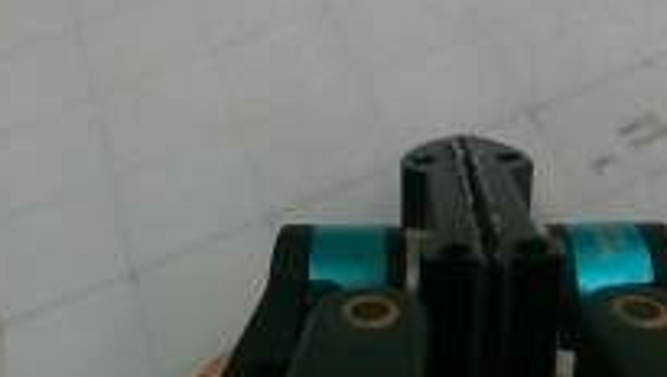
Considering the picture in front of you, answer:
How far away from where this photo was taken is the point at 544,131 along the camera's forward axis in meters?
0.117

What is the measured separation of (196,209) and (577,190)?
0.209ft

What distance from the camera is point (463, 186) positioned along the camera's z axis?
0.085 metres

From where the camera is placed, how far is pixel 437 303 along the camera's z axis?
0.234ft

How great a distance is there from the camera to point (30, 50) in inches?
5.85

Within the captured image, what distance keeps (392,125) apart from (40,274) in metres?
0.065

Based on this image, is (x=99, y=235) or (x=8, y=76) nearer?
(x=99, y=235)

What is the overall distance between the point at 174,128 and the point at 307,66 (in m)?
0.027

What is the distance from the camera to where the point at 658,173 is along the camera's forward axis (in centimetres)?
10.9

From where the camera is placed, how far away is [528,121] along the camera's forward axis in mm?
118

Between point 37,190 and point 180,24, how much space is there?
42 mm

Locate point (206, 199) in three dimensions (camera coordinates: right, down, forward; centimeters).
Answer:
(-2.2, 0.2, 12.4)

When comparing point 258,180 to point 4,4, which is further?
point 4,4

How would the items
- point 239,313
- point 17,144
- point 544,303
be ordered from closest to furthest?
point 544,303, point 239,313, point 17,144

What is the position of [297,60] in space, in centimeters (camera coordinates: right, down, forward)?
(-0.7, -2.4, 13.4)

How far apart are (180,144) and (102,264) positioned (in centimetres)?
2.5

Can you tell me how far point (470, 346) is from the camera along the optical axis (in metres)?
0.071

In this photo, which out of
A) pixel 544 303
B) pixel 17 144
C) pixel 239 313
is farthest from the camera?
pixel 17 144

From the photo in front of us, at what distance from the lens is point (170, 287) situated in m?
0.118

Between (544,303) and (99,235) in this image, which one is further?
(99,235)

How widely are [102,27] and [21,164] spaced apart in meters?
0.033

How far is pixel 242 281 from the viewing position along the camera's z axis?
0.378 feet

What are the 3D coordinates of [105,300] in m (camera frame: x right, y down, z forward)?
(-0.037, 0.018, 0.119)
